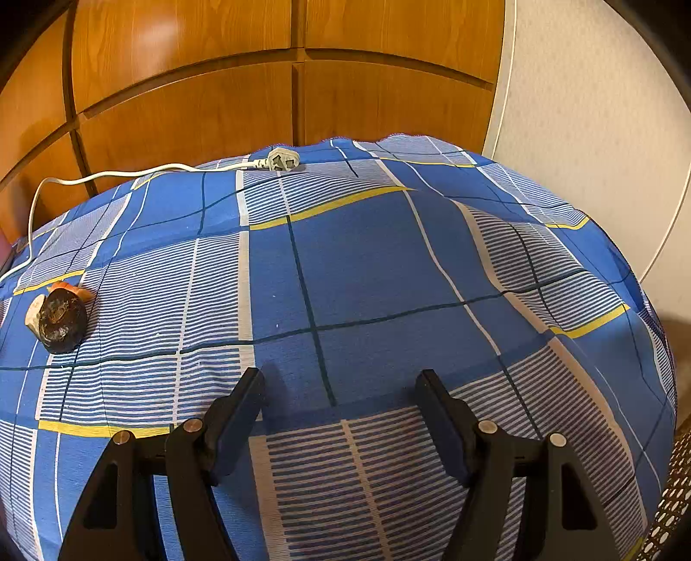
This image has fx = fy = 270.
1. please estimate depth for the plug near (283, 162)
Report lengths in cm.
26.5
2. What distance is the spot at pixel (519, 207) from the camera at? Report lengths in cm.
27.2
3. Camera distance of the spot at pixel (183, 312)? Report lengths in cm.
14.2
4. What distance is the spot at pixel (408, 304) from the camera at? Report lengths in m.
0.154
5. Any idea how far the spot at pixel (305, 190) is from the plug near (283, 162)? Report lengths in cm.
9.1
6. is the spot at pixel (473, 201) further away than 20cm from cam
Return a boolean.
True
